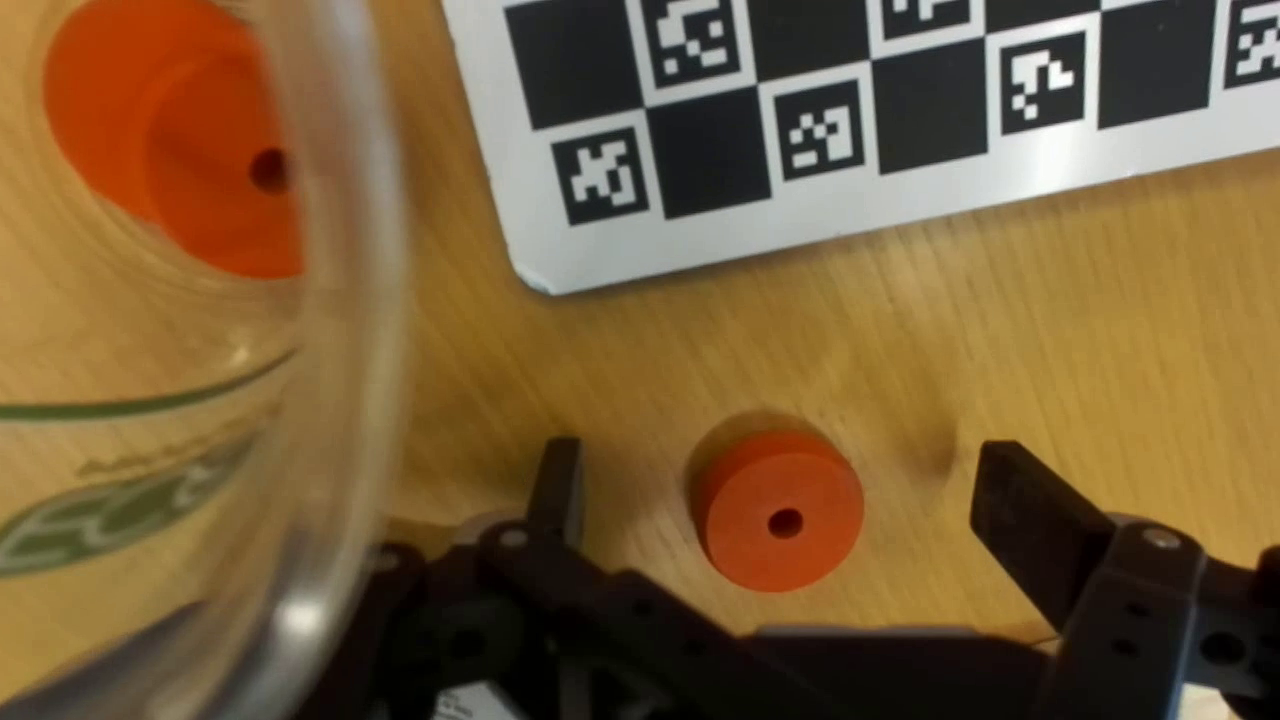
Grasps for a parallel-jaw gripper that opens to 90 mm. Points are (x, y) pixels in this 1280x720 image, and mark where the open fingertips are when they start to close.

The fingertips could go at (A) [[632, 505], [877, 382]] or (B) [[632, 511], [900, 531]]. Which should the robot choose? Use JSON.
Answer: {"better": "B", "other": "slips"}

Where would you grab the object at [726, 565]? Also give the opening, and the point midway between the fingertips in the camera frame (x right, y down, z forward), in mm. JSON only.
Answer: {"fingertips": [[656, 563], [892, 442]], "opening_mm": 60, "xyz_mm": [30, 32, 167]}

